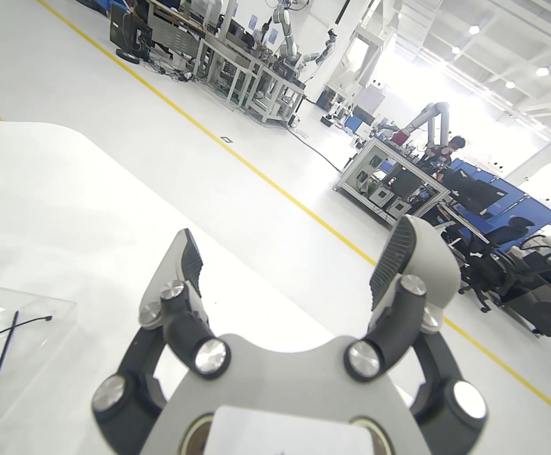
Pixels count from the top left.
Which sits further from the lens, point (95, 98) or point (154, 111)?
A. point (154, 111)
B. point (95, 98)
A
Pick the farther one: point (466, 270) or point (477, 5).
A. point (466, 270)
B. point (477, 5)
B
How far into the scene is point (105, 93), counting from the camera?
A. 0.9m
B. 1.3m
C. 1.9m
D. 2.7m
C
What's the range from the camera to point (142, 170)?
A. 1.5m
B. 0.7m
A
